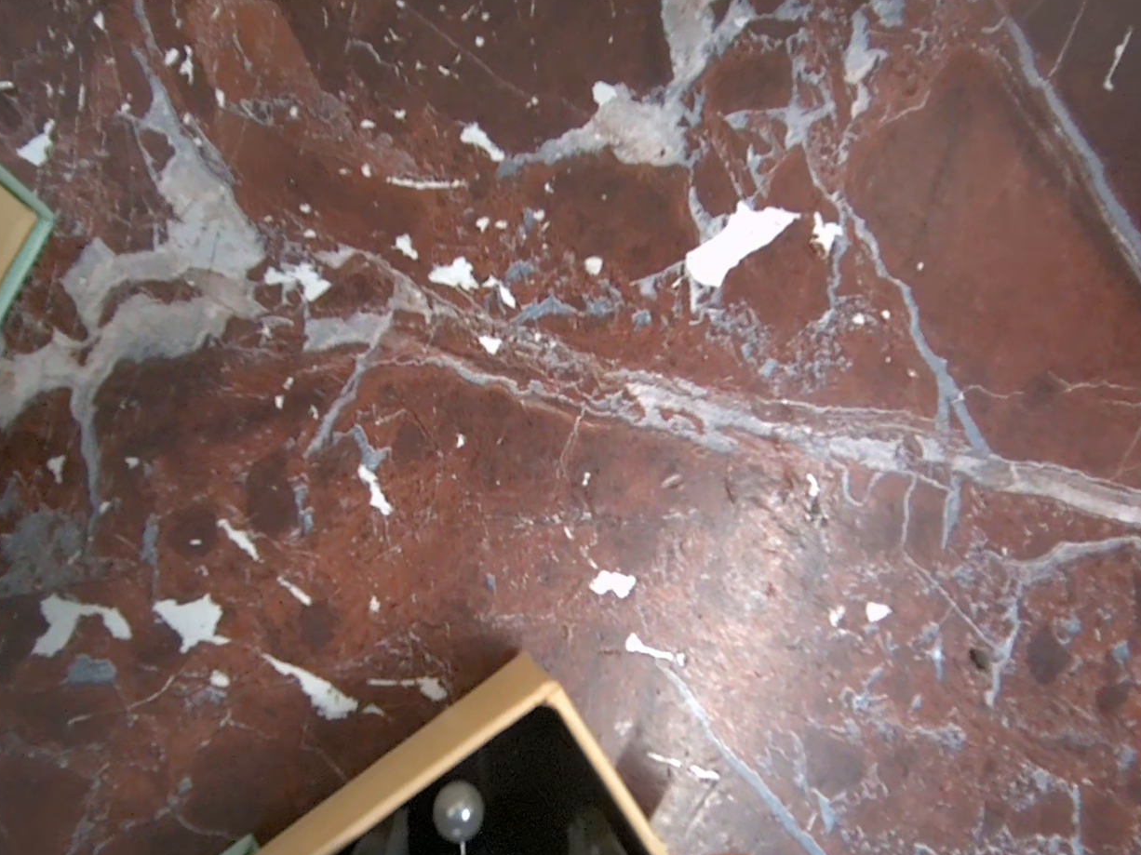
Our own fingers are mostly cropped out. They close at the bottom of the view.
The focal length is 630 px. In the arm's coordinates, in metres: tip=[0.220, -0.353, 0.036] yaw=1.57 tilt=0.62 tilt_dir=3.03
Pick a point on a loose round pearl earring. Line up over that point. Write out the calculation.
Loose round pearl earring: pixel (456, 821)
Spot straight below the gripper: (488, 838)
Offset right in the picture ≈ -0.005 m
Offset up in the picture ≈ 0.003 m
Picture right, in the arm's axes = (cos(yaw), sin(yaw)) = (cos(1.57), sin(1.57)) = (0.001, 1.000)
Picture up, in the arm's axes = (-sin(yaw), cos(yaw)) = (-1.000, 0.001)
Move = offset right × picture right + offset up × picture up = -0.005 × (0.001, 1.000) + 0.003 × (-1.000, 0.001) = (-0.003, -0.005) m
New position = tip + move = (0.220, -0.353) + (-0.003, -0.005) = (0.217, -0.358) m
Length of the move = √((-0.003)² + (-0.005)²) = 0.006 m
Lined up before moving (within 0.02 m)? 0.006 < 0.02, so yes
